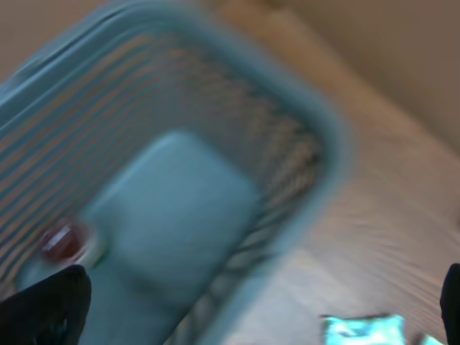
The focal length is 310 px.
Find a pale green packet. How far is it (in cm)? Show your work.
Pixel: (373, 331)
Edges: (325, 329), (402, 329)
Size in pixels = 402 - 325 = 77 px
Actual size ~ 13.1 cm
Depth = focal length * actual size / size in pixels = 310 * 13.1 / 77 = 52.7 cm
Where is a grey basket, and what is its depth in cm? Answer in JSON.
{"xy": [145, 78], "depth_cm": 40.5}
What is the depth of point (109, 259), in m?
0.47
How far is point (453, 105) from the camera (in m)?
0.59
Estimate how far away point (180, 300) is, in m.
0.47
